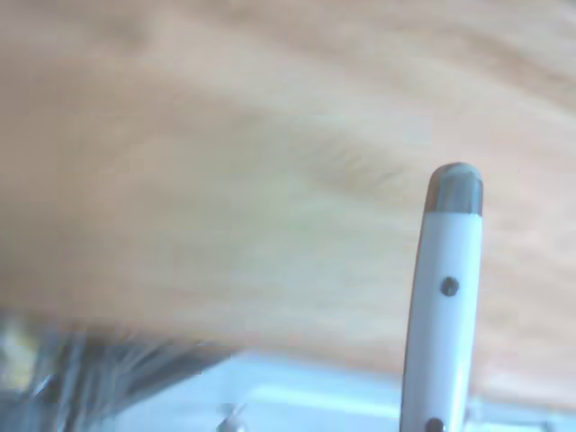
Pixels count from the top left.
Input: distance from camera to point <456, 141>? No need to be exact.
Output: Approximately 40 centimetres.
